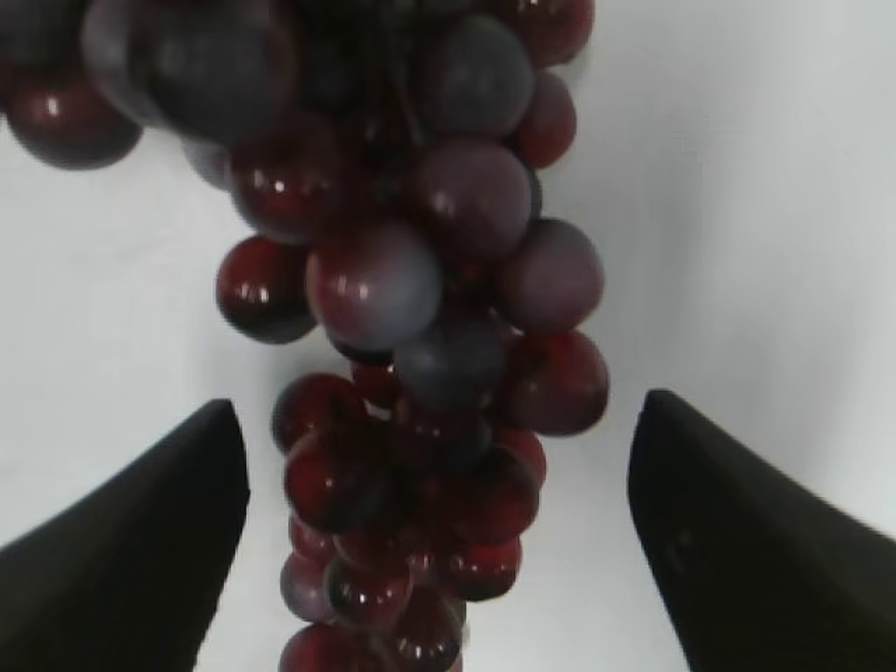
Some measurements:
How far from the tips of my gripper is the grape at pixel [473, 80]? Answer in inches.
~2.5 inches
